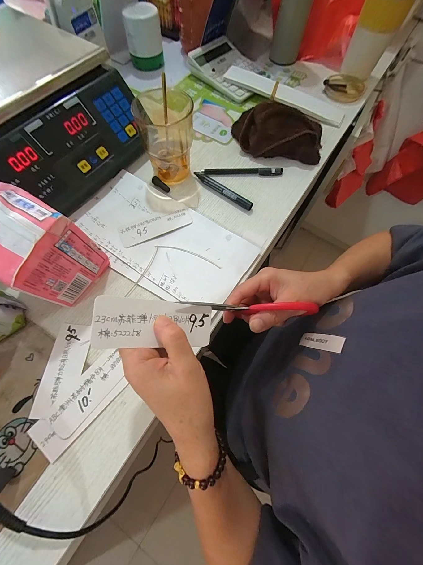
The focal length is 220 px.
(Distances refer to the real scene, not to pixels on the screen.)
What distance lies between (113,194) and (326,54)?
25.88 inches

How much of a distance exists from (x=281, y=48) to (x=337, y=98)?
36.8 cm

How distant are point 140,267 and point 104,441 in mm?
216

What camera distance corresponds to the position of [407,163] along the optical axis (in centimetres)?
81.1

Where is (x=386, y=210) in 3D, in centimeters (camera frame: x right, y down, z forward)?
(72.6, -29.7, 97.4)

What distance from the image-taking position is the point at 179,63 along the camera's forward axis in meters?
0.550

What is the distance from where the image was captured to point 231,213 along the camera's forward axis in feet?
1.232

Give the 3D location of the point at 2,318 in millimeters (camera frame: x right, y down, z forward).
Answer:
(-246, 43, 253)

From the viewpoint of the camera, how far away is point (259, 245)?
13.73 inches

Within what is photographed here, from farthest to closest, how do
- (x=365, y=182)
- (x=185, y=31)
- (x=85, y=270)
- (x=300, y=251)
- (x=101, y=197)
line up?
(x=300, y=251), (x=365, y=182), (x=185, y=31), (x=101, y=197), (x=85, y=270)

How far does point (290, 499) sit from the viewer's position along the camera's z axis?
191mm

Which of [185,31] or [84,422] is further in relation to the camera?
[185,31]

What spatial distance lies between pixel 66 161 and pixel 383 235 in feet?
1.585

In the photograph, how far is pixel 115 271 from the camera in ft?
1.056

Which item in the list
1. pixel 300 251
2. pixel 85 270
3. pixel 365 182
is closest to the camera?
pixel 85 270

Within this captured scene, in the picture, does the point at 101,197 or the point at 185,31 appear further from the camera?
the point at 185,31

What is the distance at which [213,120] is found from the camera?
1.522 ft

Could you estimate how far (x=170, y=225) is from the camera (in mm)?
353

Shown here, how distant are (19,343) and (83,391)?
110 mm

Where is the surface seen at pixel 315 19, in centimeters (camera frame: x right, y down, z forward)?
(24.8, -63.3, 57.5)

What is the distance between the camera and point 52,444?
0.764 ft

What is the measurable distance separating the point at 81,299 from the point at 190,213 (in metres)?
0.206

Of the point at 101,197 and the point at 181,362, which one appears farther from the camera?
the point at 101,197
